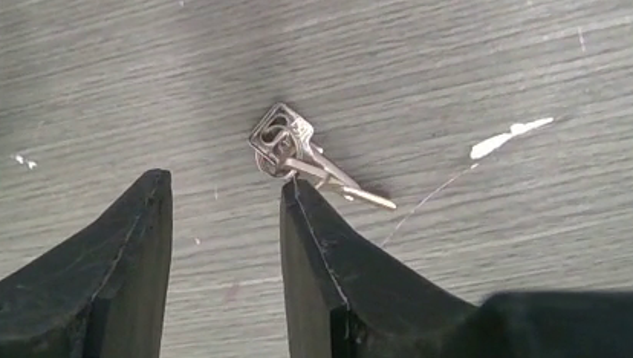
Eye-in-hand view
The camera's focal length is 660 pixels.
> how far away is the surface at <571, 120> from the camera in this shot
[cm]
21.6 centimetres
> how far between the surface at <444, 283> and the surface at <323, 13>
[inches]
4.0 inches
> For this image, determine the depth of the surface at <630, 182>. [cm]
22.2 centimetres
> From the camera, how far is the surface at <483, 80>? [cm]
21.4 centimetres
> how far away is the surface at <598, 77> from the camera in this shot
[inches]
8.3 inches
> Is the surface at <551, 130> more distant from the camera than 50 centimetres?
nope
